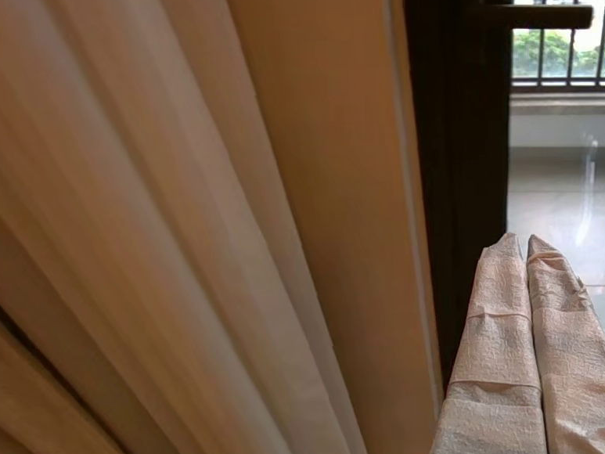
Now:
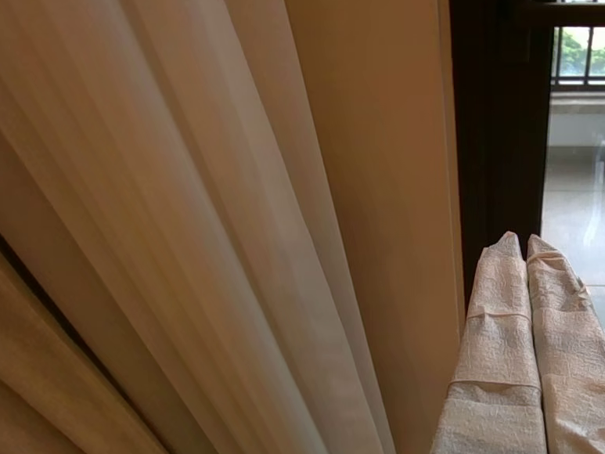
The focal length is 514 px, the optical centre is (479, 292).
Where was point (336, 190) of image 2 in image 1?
[294, 194]
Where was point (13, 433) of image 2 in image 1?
out of view
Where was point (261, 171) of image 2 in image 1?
[207, 177]
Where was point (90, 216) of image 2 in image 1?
[28, 223]
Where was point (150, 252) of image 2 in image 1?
[94, 259]
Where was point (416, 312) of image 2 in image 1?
[381, 315]
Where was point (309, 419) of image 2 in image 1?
[272, 423]
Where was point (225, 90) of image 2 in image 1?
[162, 96]
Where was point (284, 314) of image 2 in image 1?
[239, 319]
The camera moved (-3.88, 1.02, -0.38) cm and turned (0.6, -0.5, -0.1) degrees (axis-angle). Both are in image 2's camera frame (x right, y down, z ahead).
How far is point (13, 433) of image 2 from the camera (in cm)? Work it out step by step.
Same point in image 1: out of view, so can't triangulate
Depth ≈ 56.8 cm
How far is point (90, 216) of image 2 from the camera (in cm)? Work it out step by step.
Same point in image 1: (28, 223)
Lens distortion: too large to triangulate
Depth ≈ 39.9 cm
